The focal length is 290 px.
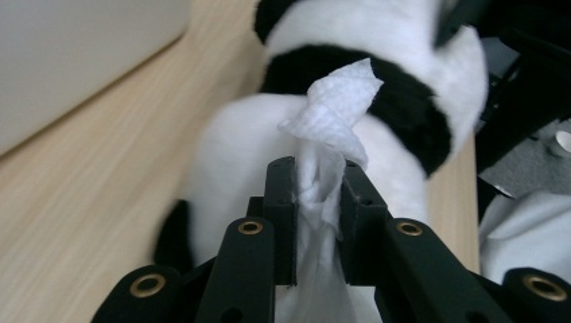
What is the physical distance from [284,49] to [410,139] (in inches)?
3.25

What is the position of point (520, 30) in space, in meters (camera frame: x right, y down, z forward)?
(0.274, -0.154, 0.339)

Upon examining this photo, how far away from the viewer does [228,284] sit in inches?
2.08

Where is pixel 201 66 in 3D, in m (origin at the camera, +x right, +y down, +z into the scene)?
(-0.078, -0.088, 0.270)

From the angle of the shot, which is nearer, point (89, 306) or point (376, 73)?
point (376, 73)

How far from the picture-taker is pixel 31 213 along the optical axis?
0.190 metres

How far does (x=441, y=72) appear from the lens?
14.7 centimetres

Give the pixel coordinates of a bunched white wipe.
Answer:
(333, 115)

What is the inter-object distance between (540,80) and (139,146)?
46.7 centimetres

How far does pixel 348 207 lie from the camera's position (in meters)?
0.078

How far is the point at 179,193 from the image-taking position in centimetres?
21.4

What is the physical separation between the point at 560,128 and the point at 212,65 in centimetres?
165.5

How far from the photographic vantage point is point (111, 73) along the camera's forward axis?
0.744 ft

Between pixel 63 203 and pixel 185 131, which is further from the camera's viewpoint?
pixel 185 131

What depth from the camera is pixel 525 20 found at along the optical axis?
34.7cm

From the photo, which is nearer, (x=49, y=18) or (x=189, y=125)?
(x=49, y=18)

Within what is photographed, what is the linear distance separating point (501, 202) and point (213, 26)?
0.427 meters

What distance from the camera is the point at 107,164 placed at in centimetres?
21.3
